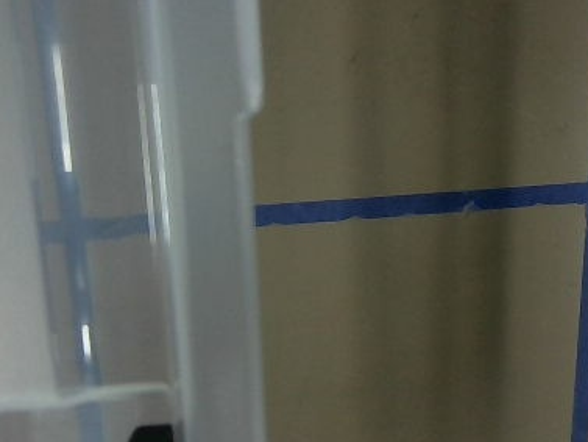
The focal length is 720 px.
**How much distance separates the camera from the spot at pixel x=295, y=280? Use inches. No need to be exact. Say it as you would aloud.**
Thirteen inches.

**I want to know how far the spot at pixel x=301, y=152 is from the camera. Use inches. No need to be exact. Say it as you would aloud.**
Twelve inches.

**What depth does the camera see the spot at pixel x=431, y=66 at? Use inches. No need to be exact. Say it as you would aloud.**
Twelve inches.

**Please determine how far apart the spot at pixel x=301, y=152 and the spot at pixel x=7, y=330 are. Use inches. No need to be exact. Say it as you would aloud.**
Six inches.

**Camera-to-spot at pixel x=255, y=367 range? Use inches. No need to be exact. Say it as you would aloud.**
Fourteen inches.

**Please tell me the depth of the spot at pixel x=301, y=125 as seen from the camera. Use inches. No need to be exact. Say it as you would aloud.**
Twelve inches.

